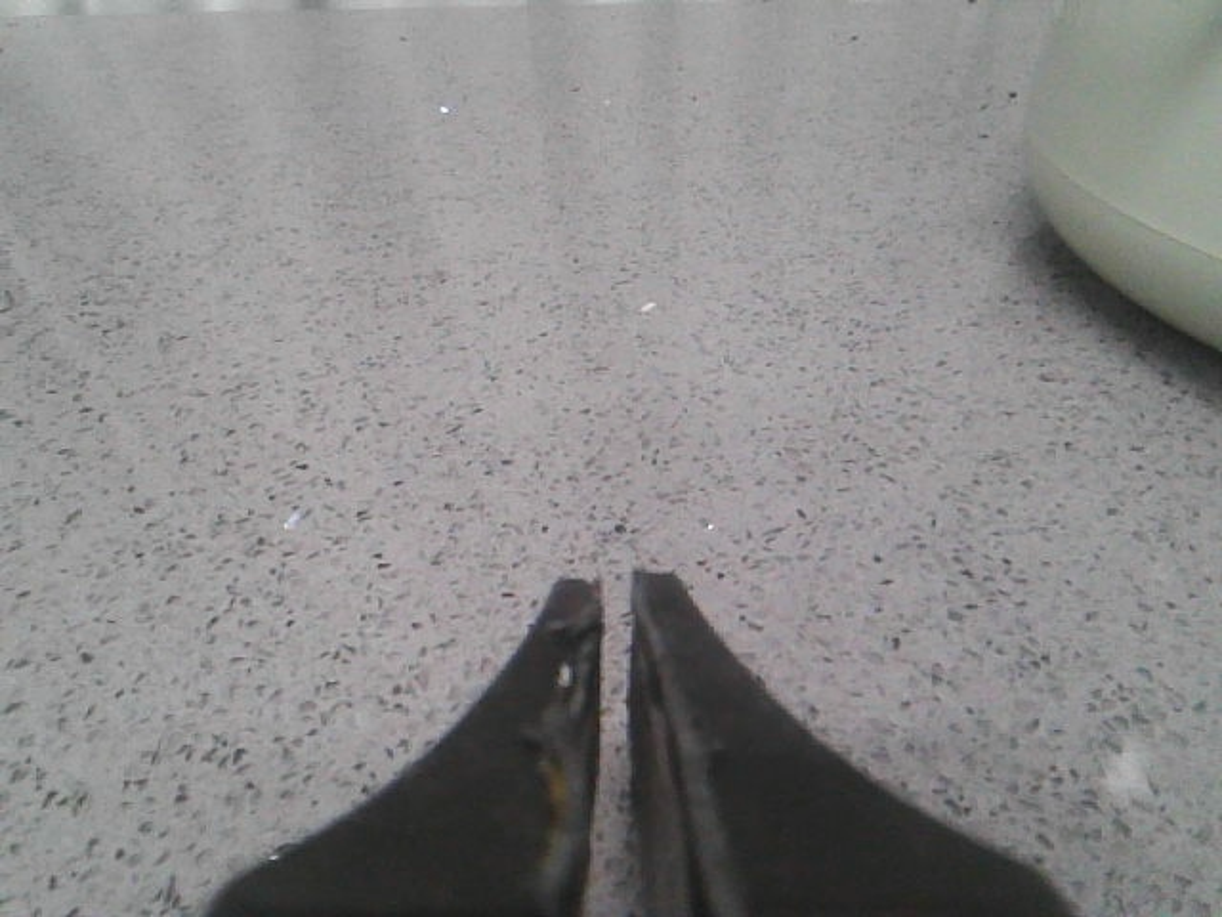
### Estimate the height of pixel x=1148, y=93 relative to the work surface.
6.7 cm

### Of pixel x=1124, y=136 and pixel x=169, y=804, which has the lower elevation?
Pixel x=169, y=804

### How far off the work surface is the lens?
13.4 cm

